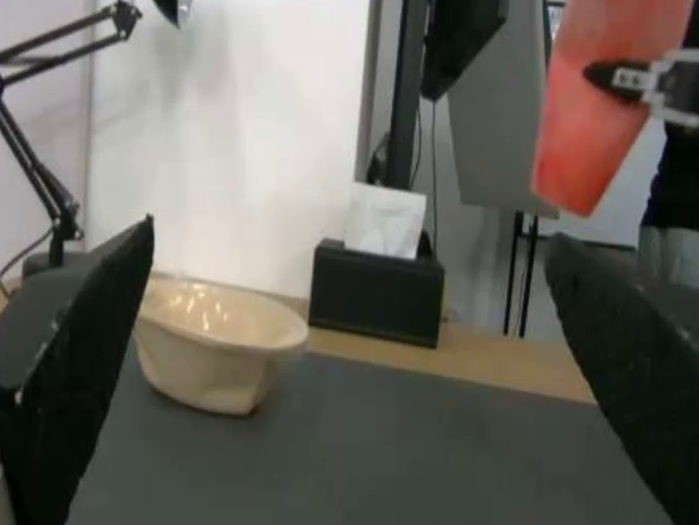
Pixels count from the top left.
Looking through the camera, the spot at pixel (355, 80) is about 0.929 m away.
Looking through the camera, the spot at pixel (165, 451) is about 0.403 m away.
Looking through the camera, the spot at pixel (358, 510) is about 0.380 m away.
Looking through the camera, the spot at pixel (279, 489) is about 0.384 m away.
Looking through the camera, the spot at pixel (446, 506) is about 0.403 m away.
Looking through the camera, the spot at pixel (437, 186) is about 3.131 m away.
